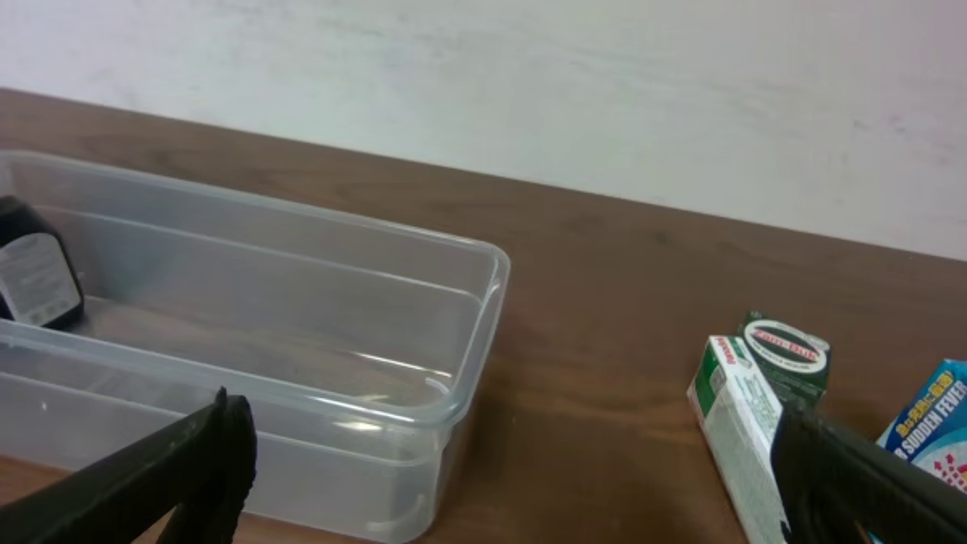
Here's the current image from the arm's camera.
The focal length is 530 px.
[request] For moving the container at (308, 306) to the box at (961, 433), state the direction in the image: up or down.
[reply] Down
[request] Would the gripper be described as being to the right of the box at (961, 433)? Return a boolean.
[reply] False
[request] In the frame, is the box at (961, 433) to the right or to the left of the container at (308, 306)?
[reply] Right
